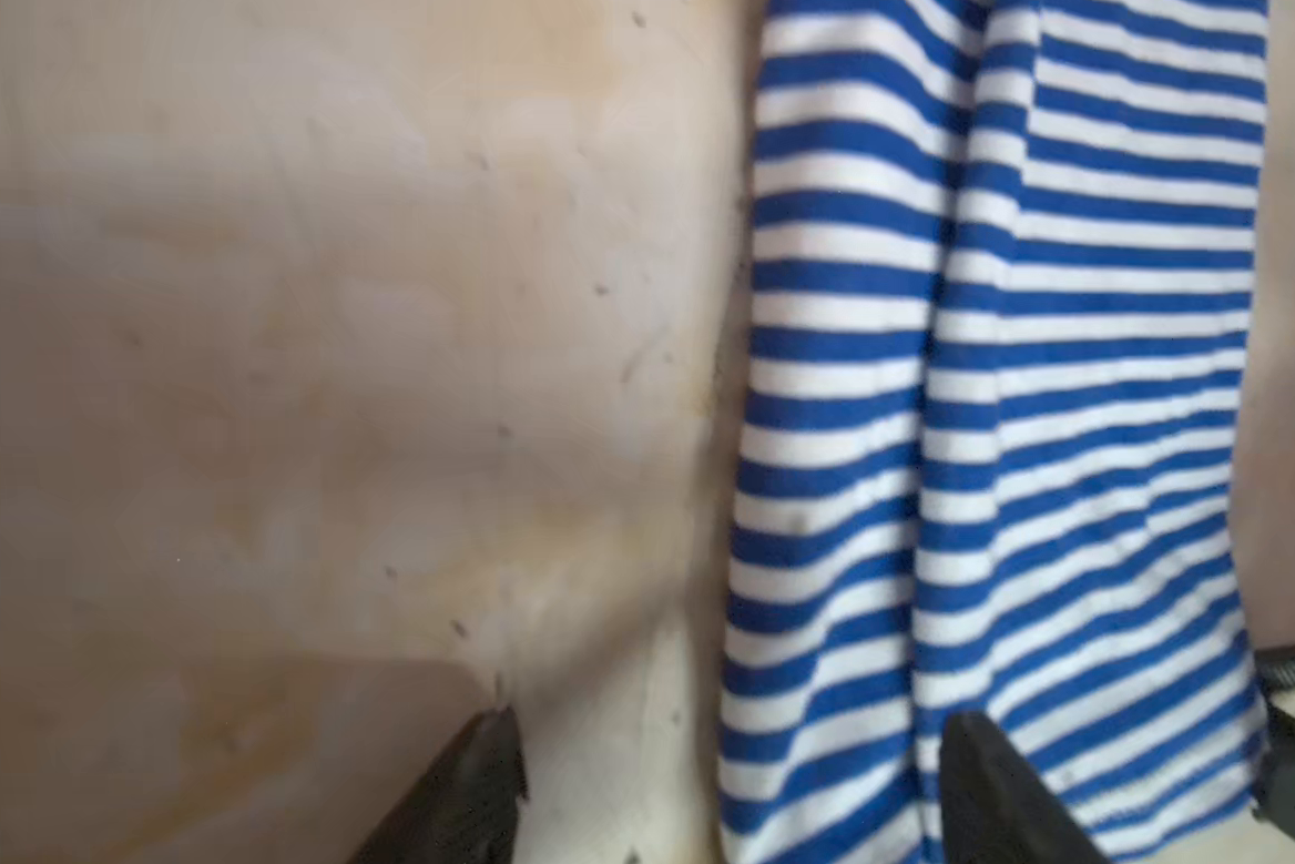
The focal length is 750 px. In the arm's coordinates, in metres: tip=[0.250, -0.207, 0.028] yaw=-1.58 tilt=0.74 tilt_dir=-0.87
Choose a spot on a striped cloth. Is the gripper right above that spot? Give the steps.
Striped cloth: pixel (1010, 104)
Spot straight below the gripper: (646, 694)
Offset right in the picture ≈ 0.053 m
Offset up in the picture ≈ 0.084 m
Picture right, in the arm's axes = (cos(yaw), sin(yaw)) = (cos(-1.58), sin(-1.58)) = (-0.009, -1.000)
Picture up, in the arm's axes = (-sin(yaw), cos(yaw)) = (1.000, -0.009)
Move = offset right · picture right + offset up · picture up = 0.053 · (-0.009, -1.000) + 0.084 · (1.000, -0.009) = (0.084, -0.054) m
Target = tip + move = (0.250, -0.207) + (0.084, -0.054) = (0.334, -0.261) m
Length of the move = √(0.084² + (-0.054)²) = 0.100 m
Lined up (within 0.02 m)? 0.100 ≥ 0.02, so no
